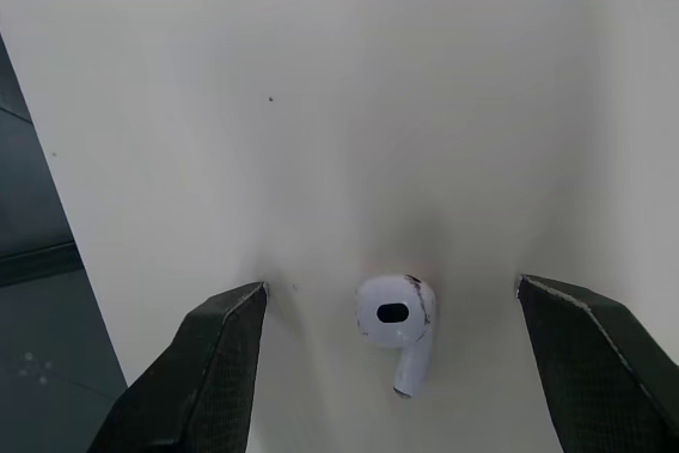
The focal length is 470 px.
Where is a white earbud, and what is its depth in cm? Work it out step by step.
Position in the image: (396, 305)
Endpoints: (366, 336), (432, 336)
Size in the image = 432 - 366 = 66 px
Real size ≈ 1.4 cm
Depth = focal length * real size / size in the image = 470 * 1.4 / 66 = 10.0 cm
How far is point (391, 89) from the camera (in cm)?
9.2
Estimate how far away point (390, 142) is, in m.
0.095
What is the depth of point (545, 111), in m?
0.093
